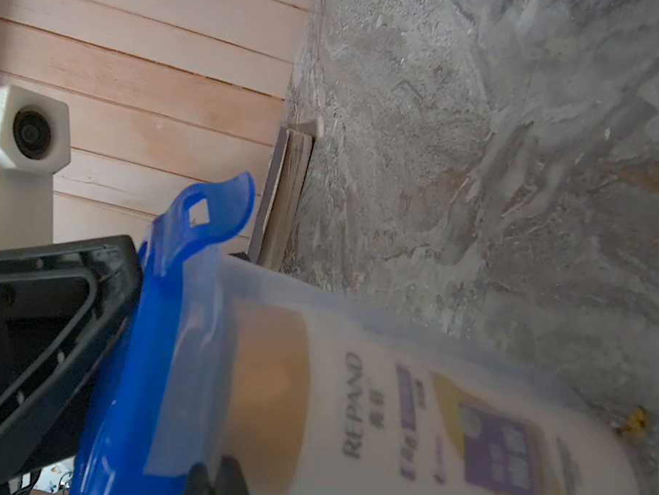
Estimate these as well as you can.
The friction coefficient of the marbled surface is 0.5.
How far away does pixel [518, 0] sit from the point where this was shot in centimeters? Roughly 24.3 centimetres
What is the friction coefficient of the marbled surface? The marbled surface has a friction coefficient of 0.5.
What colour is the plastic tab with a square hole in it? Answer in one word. Blue
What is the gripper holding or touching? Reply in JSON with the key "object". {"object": "translucent plastic container with a printed label"}
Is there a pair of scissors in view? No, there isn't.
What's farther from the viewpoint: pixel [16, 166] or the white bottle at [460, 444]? Pixel [16, 166]
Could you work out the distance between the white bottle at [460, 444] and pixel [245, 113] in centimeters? Roughly 62.3 centimetres
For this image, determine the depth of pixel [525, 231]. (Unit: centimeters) Roughly 21.4 centimetres
